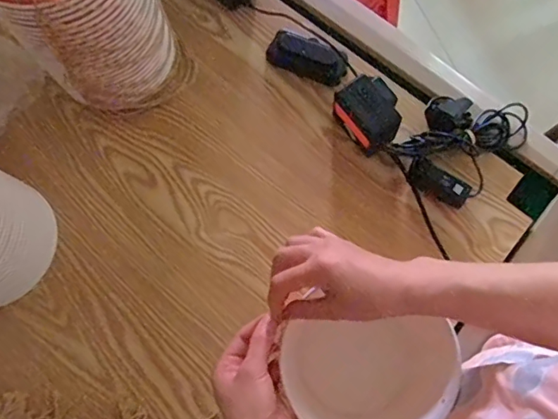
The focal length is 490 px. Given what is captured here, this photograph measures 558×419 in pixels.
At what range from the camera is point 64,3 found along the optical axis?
1.544 feet

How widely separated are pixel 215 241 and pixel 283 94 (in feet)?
0.72

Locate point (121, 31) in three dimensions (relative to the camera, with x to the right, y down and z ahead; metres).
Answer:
(-0.172, -0.195, 0.544)

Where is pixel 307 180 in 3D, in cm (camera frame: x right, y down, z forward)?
(3.7, -3.8, 63.8)

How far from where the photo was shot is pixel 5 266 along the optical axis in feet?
1.91

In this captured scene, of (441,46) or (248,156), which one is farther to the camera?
(441,46)

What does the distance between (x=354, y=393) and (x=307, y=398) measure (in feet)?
0.17

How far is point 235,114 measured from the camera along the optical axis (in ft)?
2.19

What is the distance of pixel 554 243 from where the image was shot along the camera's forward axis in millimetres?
599

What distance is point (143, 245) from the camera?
2.043 feet

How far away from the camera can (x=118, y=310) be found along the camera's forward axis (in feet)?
1.99

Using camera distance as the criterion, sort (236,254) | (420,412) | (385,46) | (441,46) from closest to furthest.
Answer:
(420,412) < (236,254) < (385,46) < (441,46)

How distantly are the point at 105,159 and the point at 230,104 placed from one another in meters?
0.18

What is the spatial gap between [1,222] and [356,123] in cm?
43.0

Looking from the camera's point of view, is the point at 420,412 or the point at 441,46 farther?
the point at 441,46

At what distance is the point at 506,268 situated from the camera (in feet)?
1.33

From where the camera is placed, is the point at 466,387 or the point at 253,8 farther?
the point at 253,8

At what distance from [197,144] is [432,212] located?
12.44 inches

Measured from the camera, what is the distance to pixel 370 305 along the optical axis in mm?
417

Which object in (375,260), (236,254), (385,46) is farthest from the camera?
(385,46)

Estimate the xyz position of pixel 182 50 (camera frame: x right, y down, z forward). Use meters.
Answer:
(-0.135, -0.222, 0.692)

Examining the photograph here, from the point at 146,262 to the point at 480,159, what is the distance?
0.44 meters

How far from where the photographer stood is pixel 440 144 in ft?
2.00
